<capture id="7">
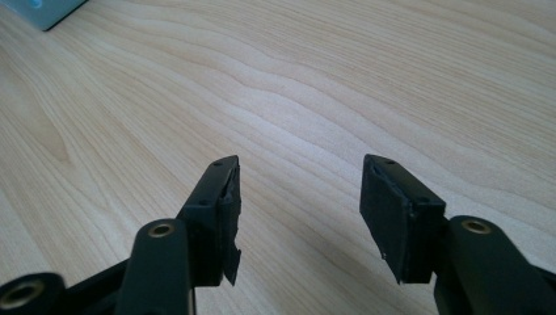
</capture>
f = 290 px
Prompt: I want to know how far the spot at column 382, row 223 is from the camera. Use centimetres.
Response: 8.4cm

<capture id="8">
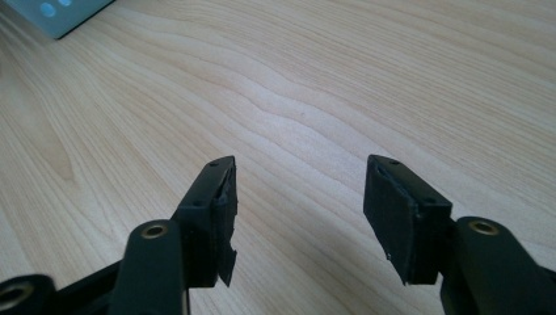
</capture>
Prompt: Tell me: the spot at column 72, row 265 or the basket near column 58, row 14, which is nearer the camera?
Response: the spot at column 72, row 265

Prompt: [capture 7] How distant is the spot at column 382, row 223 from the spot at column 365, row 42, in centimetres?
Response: 13.6cm

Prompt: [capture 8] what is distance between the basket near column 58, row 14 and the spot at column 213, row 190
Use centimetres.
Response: 25.5cm

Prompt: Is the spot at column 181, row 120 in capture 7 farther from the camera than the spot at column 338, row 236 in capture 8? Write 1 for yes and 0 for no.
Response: 1

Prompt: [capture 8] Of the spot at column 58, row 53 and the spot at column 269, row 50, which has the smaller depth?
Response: the spot at column 269, row 50

